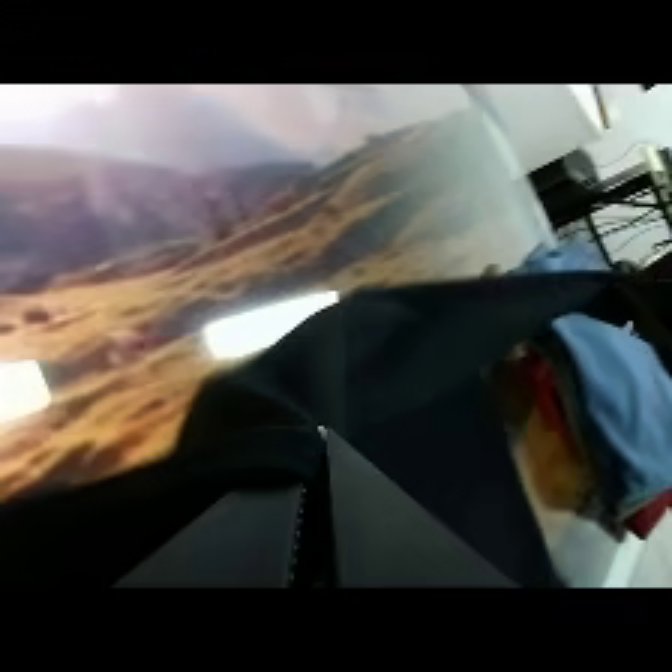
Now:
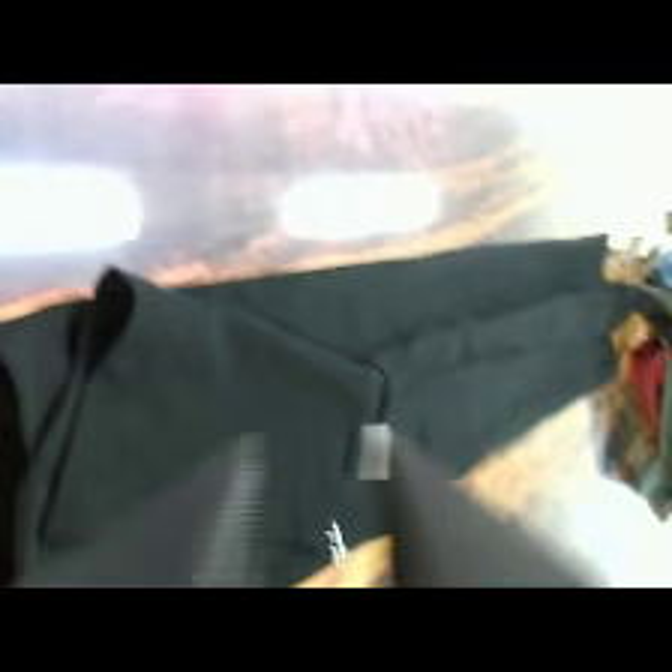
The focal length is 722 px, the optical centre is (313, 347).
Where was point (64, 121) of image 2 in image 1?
out of view
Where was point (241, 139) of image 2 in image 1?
out of view
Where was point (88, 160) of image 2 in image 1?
out of view
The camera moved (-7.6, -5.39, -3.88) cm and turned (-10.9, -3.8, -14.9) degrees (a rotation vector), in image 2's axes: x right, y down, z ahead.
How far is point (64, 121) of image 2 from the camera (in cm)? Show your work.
Match in image 1: out of view, so can't triangulate
Estimated depth ≈ 30.9 cm
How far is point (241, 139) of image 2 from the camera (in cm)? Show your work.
Match in image 1: out of view, so can't triangulate
Estimated depth ≈ 38.7 cm
